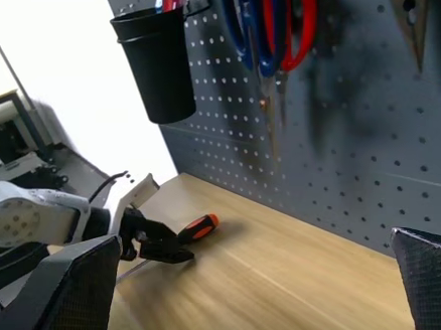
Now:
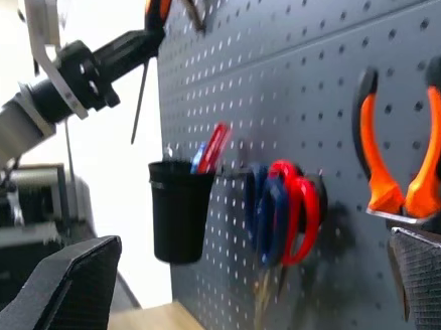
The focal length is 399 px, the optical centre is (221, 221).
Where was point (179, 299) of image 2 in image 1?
[185, 170]
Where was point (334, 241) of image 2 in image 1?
[330, 29]
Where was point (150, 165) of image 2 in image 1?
[112, 21]
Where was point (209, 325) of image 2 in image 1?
[222, 180]
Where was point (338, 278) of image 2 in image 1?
[341, 67]
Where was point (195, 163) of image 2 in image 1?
[159, 6]
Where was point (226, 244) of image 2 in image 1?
[216, 91]
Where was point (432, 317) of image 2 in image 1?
on the gripper
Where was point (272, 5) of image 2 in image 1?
out of view
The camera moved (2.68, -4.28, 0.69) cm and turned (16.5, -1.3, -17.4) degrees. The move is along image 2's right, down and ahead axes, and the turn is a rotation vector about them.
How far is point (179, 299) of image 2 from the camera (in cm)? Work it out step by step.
Same point in image 1: (185, 170)
Lens distortion: small
Without the rotation = (185, 170) rotated by (-16.5, 1.3, 17.4) degrees = (193, 277)
Disparity in y = 277 - 299 = -22 px
Pixels from centre = 277 - 221 = 56 px
Depth = (focal length · move down - pixels from centre · move ahead) / disparity = (399 · (-4.28) - 56 · 0.69) / (-22) = (-1707.72 - 38.64) / (-22) = -1746.36 / (-22) = 79.4 cm
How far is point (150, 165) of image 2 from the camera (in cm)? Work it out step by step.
Same point in image 1: (112, 21)
Lens distortion: small
Without the rotation = (112, 21) rotated by (-16.5, 1.3, 17.4) degrees = (174, 130)
Disparity in y = 130 - 165 = -35 px
Pixels from centre = 130 - 221 = -91 px
Depth = (focal length · move down - pixels from centre · move ahead) / disparity = (399 · (-4.28) - (-91) · 0.69) / (-35) = (-1707.72 - (-62.79)) / (-35) = -1644.93 / (-35) = 47.0 cm
